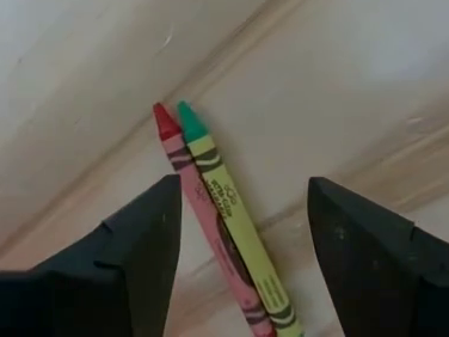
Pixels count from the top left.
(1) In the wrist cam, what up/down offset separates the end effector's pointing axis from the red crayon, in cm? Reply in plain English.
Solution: Just 2.4 centimeters down.
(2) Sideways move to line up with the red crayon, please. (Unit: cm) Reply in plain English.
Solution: Roughly 0.9 centimeters left for the red crayon.
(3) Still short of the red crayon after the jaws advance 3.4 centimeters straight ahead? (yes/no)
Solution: no
